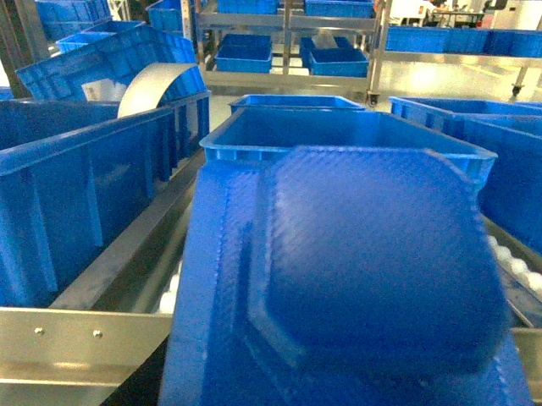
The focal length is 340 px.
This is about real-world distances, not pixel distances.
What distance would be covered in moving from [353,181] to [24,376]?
41.2 cm

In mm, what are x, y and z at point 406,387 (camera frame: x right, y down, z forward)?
(27, 37, 71)

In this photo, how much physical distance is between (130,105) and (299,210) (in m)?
0.680

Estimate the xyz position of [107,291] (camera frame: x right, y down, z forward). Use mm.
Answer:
(-177, 83, 355)

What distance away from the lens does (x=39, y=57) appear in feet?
2.889

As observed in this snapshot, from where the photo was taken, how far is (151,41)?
0.724 m

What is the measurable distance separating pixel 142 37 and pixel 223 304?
0.777m

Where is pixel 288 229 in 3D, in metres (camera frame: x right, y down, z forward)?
(0.002, 0.004, 0.068)

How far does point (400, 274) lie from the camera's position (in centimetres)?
6.5

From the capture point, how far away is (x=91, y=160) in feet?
1.312

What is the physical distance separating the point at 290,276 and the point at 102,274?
37.1 cm

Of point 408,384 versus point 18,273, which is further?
point 18,273

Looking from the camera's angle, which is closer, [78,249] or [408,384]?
[408,384]

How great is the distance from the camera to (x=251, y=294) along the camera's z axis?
64 mm

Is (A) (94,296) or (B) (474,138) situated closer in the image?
(A) (94,296)

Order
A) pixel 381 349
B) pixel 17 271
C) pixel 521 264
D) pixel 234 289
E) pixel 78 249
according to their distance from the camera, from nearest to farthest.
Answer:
pixel 381 349
pixel 234 289
pixel 17 271
pixel 78 249
pixel 521 264

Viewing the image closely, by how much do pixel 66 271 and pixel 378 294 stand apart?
1.338 feet

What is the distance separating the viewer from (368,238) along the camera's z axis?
6.8 cm

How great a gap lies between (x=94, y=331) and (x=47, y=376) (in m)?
0.075

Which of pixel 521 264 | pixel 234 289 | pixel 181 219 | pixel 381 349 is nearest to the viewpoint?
pixel 381 349

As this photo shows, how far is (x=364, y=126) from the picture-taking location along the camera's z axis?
745 millimetres

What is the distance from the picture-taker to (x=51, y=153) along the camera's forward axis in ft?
1.061

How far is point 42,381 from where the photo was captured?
33.7cm
